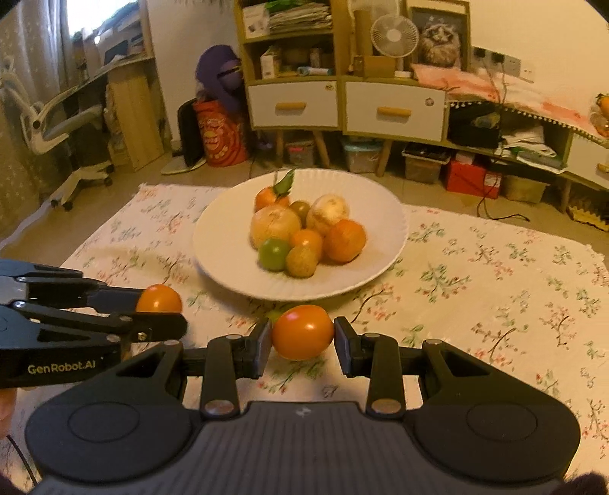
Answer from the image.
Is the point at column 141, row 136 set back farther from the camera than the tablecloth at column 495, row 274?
yes
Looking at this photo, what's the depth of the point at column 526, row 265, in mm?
About 243mm.
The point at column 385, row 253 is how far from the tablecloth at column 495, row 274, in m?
Approximately 0.126m.
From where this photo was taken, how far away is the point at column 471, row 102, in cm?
Depth: 73.4cm.
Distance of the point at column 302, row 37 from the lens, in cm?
It's about 87.2cm away.
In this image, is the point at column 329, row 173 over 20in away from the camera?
no
